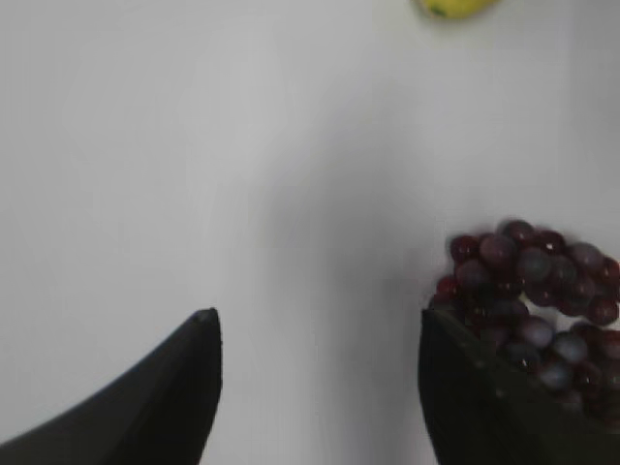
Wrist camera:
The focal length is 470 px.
In this image, the depth of the surface at (91, 114) is roughly 0.292 m.
In this image, the depth of the surface at (432, 378) is roughly 0.109 m.
In this image, the depth of the surface at (318, 423) is roughly 0.332 m.
In this image, the depth of the surface at (538, 303) is roughly 0.288 m.
In this image, the depth of the surface at (522, 311) is roughly 0.272 m.
In this image, the depth of the surface at (131, 75) is roughly 0.286 m.
